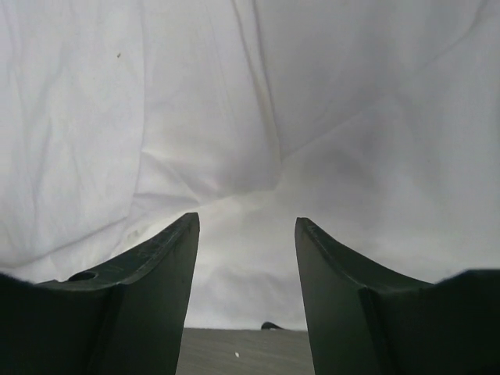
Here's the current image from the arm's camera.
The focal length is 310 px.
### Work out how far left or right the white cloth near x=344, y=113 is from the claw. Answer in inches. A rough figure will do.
right 2in

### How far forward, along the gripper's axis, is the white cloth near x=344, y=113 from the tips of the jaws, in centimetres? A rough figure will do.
3cm

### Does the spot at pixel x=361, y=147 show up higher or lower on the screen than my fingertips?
higher

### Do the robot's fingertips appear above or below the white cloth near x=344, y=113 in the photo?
below

